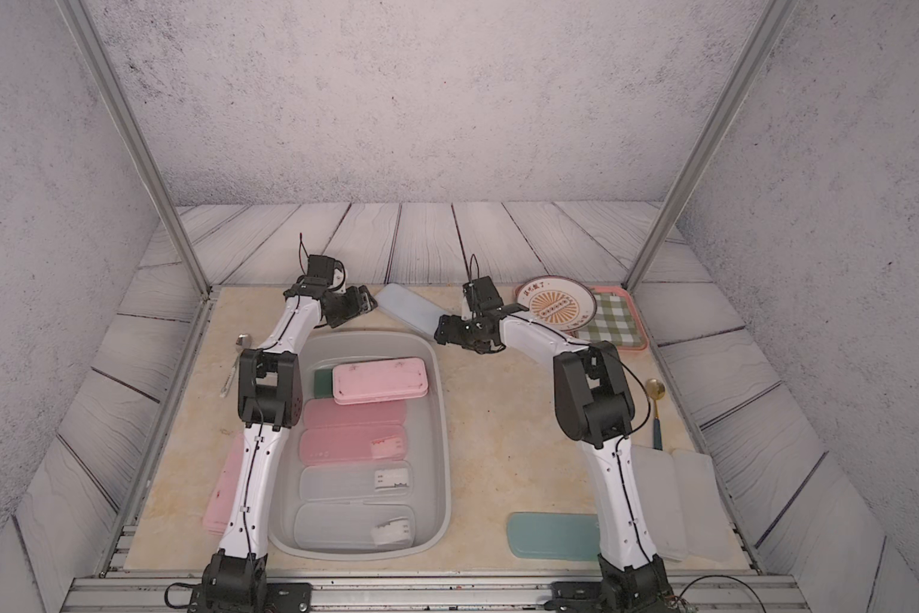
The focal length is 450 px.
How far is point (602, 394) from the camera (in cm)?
64.0
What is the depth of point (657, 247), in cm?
113.7
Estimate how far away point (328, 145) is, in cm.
97.1
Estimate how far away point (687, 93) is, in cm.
89.1
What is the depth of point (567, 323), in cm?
112.5
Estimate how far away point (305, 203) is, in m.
1.081
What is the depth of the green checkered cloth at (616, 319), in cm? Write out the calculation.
Endpoints: (594, 319), (637, 319)
Real span ≈ 10.8 cm
Span in the image = 637 − 594 = 43 px
Depth = focal length × real span ÷ span in the image = 450 × 10.8 ÷ 43 = 113.0 cm
